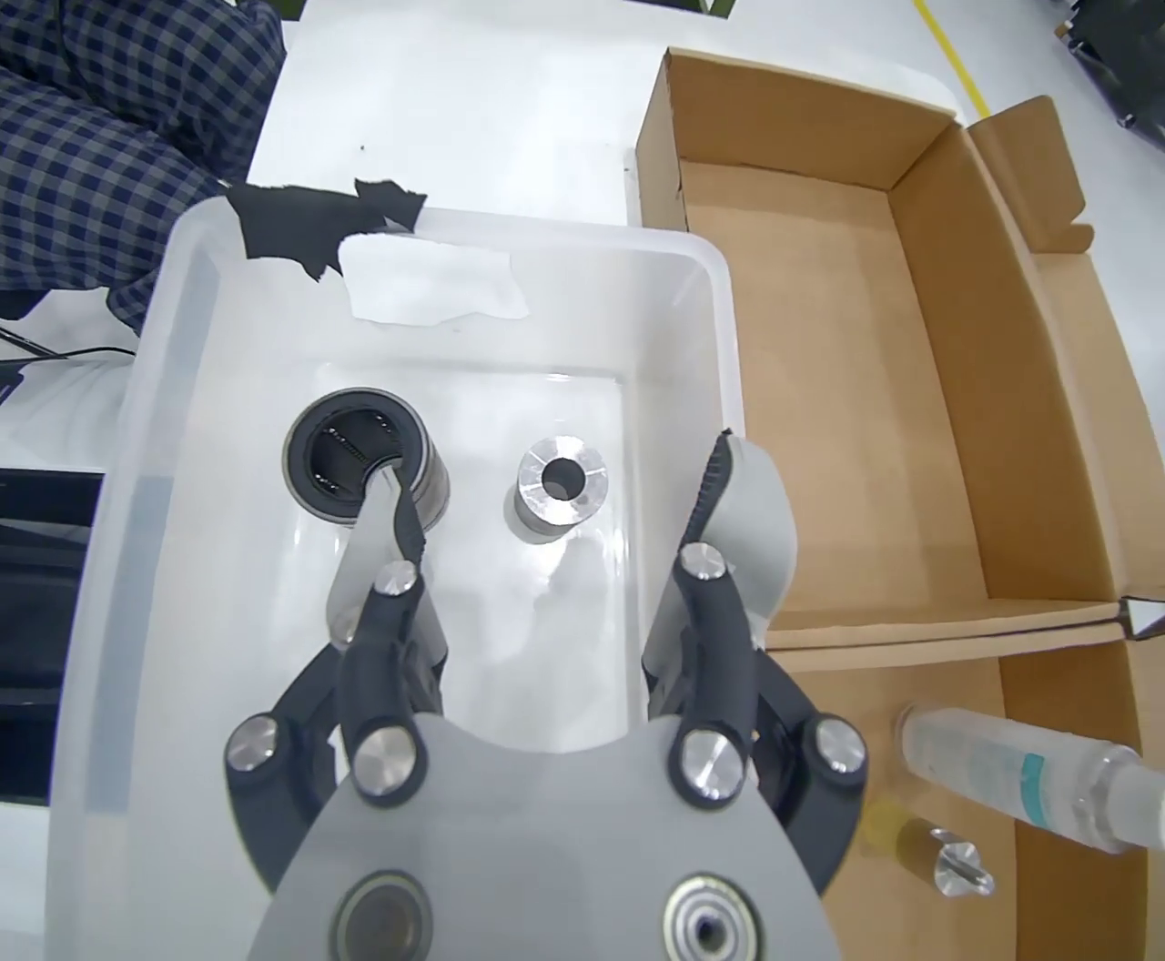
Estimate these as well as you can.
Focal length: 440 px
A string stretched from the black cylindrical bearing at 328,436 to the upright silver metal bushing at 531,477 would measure 3 inches.
